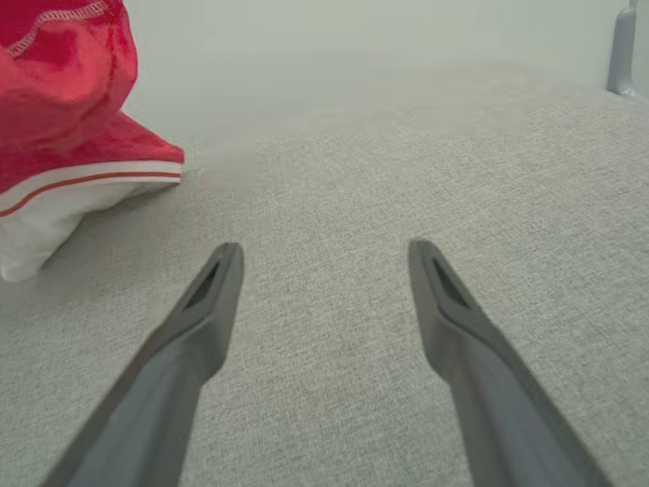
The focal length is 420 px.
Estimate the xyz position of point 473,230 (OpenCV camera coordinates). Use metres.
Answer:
(0.083, -0.007, 0.233)

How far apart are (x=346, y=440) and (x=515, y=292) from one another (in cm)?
10.2

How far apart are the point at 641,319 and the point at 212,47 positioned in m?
0.644

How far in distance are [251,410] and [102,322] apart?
11.9 cm

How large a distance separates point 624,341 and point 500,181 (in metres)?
0.118

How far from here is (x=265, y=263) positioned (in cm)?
25.1

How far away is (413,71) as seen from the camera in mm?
441

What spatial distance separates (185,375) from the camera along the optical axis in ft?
0.242

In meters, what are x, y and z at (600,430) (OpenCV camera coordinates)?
(0.098, 0.066, 0.152)

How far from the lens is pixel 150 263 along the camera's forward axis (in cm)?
27.8

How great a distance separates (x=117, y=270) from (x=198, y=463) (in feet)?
0.516

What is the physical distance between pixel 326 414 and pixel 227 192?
0.202 m

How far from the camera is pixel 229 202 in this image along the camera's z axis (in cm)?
31.5

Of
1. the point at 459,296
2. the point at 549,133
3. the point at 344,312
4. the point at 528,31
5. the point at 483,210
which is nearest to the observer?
the point at 459,296

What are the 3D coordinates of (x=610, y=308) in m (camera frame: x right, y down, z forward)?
(0.122, 0.028, 0.182)

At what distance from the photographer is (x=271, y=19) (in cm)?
62.6

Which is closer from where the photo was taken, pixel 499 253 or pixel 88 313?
pixel 499 253

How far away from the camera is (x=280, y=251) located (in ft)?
0.841

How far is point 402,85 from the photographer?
16.42 inches

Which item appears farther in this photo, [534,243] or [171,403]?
[534,243]

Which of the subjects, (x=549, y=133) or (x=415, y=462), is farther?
(x=549, y=133)

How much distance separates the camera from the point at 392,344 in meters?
0.194

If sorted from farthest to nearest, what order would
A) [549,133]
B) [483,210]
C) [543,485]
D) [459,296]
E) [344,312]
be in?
[549,133] > [483,210] > [344,312] > [459,296] > [543,485]
